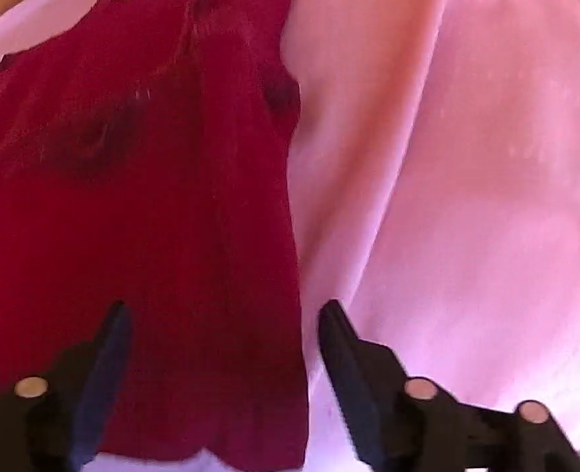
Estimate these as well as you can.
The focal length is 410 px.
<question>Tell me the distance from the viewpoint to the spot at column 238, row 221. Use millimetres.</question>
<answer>136 mm</answer>
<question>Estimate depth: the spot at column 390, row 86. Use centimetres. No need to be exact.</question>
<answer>18 cm</answer>
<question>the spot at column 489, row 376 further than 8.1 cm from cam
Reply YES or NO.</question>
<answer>YES</answer>
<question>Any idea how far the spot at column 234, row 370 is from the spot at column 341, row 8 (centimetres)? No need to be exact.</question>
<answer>22 cm</answer>
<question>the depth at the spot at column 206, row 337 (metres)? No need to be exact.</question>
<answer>0.13 m</answer>
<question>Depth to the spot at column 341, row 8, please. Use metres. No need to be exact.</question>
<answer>0.23 m</answer>
